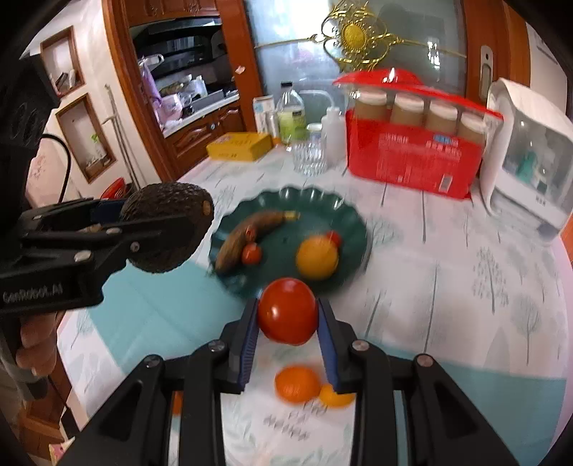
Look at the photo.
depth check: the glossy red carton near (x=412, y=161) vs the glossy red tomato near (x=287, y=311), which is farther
glossy red carton
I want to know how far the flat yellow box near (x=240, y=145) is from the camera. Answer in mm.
548
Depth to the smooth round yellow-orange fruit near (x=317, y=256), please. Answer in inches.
10.4
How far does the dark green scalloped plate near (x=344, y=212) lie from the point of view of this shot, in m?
0.352
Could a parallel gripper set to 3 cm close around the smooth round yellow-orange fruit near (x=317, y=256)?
No
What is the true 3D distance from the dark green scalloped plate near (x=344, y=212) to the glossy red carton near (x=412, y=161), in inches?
7.1
